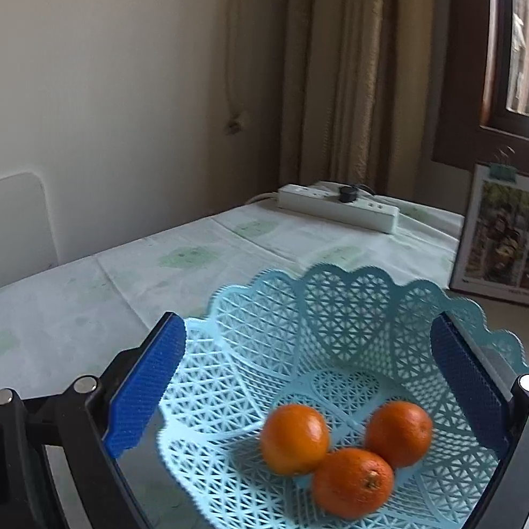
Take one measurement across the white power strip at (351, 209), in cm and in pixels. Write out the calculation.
Actual span ≈ 18.7 cm
Edges: (278, 192), (397, 220)
Apparent span = √((397 - 278)² + (220 - 192)²) = 122 px
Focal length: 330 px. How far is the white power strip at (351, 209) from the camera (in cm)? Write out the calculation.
Distance = focal length · actual span / apparent span = 330 · 18.7 / 122 = 50.6 cm
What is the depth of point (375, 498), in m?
0.109
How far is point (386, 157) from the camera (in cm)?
76.2
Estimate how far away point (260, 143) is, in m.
0.846
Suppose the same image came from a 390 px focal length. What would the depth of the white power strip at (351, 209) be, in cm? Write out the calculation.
Distance = focal length · actual span / apparent span = 390 · 18.7 / 122 = 59.8 cm
